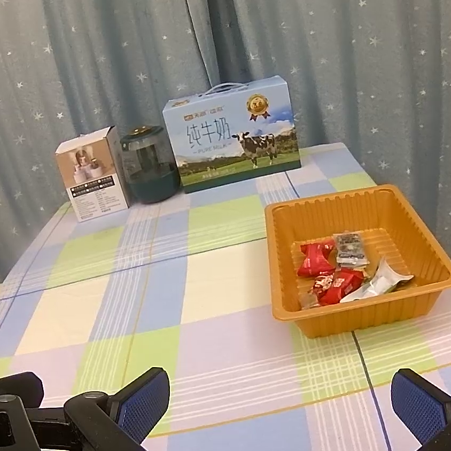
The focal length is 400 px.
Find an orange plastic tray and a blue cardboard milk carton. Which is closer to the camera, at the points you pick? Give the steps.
Orange plastic tray: pixel (393, 230), depth ≈ 61.0 cm
Blue cardboard milk carton: pixel (232, 131), depth ≈ 82.5 cm
Depths: 61.0 < 82.5
Answer: orange plastic tray
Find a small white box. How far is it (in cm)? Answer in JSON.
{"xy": [84, 160], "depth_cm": 79.7}
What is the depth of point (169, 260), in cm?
67.3
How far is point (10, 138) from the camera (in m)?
0.924
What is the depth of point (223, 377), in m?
0.450
